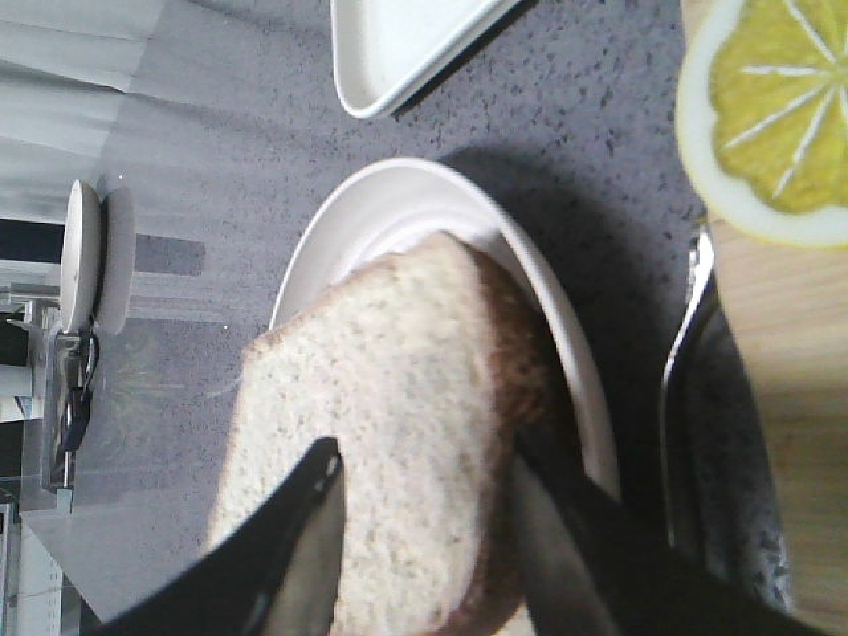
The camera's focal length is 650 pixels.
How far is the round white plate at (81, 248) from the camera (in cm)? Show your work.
Real size ≈ 20.2 cm
Edge pixels: (75, 330), (85, 183)
Apparent size = √((85 − 75)² + (330 − 183)²) = 147 px
Depth = focal length × real size / apparent size = 650 × 20.2 / 147 = 89.3 cm
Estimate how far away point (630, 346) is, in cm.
15.2
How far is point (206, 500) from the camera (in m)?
0.396
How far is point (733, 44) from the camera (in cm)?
11.7
